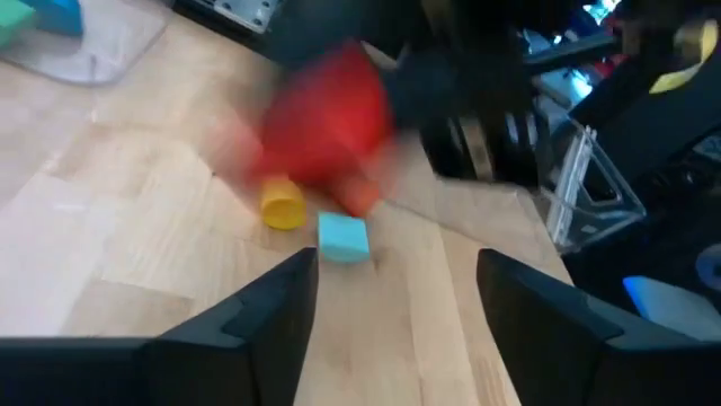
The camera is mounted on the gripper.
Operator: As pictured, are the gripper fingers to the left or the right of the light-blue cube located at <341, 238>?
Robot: Right
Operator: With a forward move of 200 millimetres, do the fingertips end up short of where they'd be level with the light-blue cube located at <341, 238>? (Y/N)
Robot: N
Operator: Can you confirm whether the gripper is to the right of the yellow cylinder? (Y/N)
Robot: Y
